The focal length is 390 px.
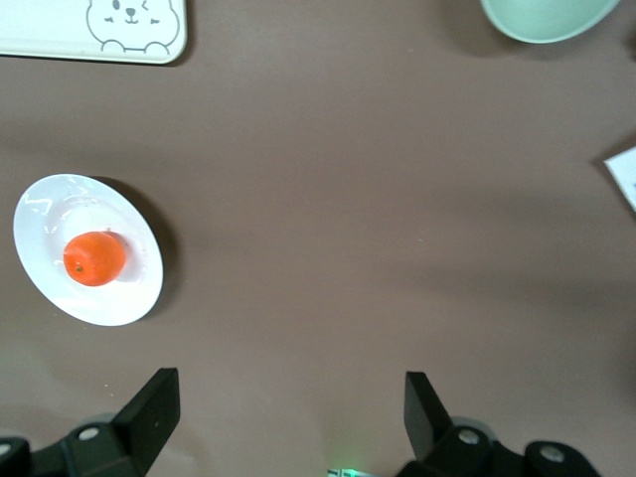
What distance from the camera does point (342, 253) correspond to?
1.635 ft

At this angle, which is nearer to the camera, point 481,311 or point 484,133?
point 484,133

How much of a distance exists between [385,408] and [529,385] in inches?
7.93

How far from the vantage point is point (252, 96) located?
451mm

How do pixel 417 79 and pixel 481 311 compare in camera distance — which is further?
pixel 481 311

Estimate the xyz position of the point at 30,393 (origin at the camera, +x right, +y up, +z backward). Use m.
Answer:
(-0.527, -0.278, -0.692)

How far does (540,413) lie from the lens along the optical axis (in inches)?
20.79

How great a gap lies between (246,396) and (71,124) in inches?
18.28

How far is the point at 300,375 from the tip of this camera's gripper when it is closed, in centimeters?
43.6

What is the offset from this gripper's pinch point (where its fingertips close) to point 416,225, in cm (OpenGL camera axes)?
(12.8, 7.8, -30.5)

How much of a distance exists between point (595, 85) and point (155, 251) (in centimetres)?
54.4

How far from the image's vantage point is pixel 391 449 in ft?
1.945

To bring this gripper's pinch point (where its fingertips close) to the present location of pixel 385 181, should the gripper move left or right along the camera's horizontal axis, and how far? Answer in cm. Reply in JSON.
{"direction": "right", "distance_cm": 8.8}

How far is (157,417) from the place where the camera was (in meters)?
0.130

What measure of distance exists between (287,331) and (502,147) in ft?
1.198

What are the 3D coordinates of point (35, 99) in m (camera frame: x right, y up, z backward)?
(-0.374, 0.184, -0.500)

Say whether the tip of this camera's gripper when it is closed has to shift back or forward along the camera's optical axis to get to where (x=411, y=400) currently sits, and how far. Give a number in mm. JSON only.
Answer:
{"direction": "back", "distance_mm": 27}

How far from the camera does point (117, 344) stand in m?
0.618

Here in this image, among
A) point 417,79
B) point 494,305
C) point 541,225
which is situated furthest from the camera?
point 494,305

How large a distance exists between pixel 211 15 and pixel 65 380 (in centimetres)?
64.0

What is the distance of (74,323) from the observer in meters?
0.619

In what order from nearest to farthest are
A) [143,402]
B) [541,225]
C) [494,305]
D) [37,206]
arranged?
[143,402] → [541,225] → [494,305] → [37,206]

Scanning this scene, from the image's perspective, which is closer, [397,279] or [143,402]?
[143,402]

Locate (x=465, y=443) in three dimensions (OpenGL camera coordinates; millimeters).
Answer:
(38, -54, -101)

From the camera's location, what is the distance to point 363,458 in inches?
23.95

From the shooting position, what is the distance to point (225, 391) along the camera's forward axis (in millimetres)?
611

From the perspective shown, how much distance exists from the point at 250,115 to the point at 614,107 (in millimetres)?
393
